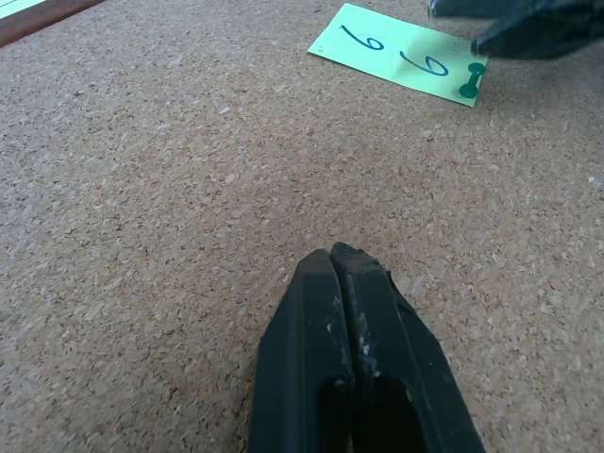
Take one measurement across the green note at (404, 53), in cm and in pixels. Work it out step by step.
True span ≈ 7.2 cm
Opposite edges: (326, 29), (470, 73)
Apparent span = √((470 - 326)² + (73 - 29)²) = 151 px
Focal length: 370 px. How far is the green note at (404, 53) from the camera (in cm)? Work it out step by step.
Distance from the camera = focal length · true span / apparent span = 370 · 7.2 / 151 = 17.6 cm
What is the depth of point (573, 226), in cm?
11.8
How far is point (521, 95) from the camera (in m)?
0.157
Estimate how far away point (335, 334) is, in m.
0.063
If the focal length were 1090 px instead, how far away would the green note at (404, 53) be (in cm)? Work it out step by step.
Distance from the camera = focal length · true span / apparent span = 1090 · 7.2 / 151 = 52.0 cm
